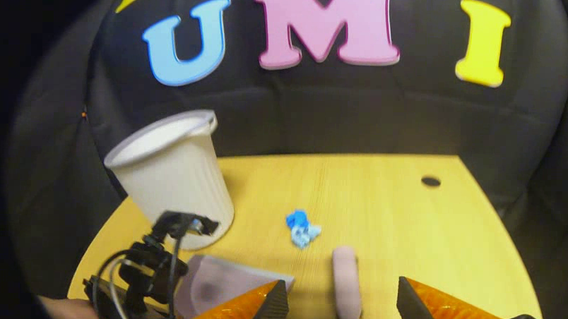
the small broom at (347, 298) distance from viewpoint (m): 0.234
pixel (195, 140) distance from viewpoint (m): 0.338
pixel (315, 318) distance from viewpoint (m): 0.244
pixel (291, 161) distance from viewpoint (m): 0.666
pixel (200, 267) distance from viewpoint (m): 0.357
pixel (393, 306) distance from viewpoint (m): 0.232
